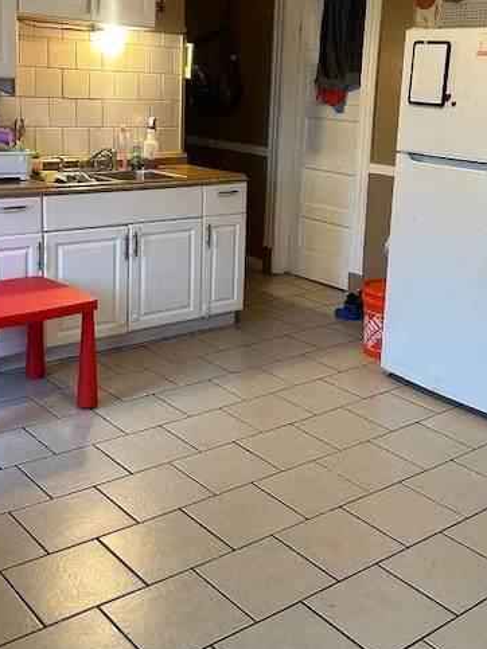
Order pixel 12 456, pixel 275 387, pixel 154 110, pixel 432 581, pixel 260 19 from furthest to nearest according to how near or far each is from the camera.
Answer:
pixel 260 19 → pixel 154 110 → pixel 275 387 → pixel 12 456 → pixel 432 581

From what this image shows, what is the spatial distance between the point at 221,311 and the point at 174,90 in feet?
4.35

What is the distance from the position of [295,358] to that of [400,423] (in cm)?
84

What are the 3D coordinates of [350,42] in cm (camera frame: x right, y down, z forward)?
(67, -177, 484)

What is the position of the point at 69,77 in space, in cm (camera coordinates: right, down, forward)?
(-91, -129, 410)

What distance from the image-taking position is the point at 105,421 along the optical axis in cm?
327

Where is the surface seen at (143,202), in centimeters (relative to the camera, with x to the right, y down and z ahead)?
(-48, -59, 386)

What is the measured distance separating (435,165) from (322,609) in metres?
1.93

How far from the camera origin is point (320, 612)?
2.20 meters

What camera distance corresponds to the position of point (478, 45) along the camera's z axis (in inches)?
120

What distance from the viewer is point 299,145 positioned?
536 centimetres

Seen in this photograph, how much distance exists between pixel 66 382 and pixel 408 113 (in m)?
1.92

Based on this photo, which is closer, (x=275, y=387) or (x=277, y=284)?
(x=275, y=387)

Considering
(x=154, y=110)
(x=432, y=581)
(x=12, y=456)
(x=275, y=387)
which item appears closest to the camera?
(x=432, y=581)

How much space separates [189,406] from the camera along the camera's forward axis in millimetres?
3424

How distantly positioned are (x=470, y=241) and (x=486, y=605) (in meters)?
1.53

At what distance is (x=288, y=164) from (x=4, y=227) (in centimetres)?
241

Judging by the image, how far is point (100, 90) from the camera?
13.9 feet

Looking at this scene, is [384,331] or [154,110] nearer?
[384,331]

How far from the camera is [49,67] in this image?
4.02m

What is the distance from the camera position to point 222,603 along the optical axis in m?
2.22

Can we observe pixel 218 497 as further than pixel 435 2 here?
No

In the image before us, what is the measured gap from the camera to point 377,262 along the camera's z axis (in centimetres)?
483
